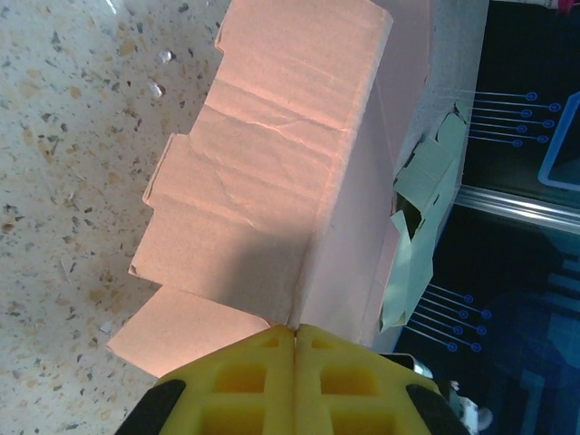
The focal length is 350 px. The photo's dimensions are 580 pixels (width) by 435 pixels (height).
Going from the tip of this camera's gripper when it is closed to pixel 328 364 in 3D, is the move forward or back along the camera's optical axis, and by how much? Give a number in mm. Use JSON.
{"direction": "back", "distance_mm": 23}

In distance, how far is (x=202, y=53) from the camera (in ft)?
0.395

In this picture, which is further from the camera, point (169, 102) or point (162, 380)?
point (169, 102)

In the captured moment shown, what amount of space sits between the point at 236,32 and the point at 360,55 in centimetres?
3.2

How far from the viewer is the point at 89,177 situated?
10.0 cm

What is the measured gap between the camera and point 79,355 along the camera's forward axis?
0.369 ft

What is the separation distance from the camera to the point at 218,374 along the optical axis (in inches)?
2.70

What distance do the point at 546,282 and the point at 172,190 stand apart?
33.55 inches

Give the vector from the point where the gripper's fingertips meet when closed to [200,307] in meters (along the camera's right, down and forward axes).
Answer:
(-0.027, -0.008, 0.009)

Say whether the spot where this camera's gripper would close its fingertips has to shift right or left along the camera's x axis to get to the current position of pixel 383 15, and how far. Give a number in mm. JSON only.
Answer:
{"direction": "right", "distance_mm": 22}

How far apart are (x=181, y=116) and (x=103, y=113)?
0.090ft

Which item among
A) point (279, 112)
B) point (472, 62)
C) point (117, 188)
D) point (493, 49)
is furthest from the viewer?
point (493, 49)

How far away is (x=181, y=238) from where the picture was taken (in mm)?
84

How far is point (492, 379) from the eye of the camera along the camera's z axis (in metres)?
0.642

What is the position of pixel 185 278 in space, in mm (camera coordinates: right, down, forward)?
(-25, 15, 84)

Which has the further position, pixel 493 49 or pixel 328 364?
pixel 493 49

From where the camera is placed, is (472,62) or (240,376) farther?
(472,62)

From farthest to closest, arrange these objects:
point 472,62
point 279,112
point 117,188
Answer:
point 472,62 > point 117,188 > point 279,112

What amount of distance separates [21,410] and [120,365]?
31 millimetres

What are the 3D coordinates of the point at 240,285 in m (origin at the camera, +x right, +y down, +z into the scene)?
(-0.012, 0.016, 0.083)

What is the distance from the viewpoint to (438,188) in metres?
0.383

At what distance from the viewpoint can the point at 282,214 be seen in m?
0.084

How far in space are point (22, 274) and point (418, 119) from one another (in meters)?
0.362

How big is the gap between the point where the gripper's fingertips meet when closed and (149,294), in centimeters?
6.5

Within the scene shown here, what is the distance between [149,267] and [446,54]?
41.4cm

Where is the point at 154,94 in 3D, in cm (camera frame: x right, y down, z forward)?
(-4.2, -3.8, 11.0)

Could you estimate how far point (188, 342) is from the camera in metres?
0.104
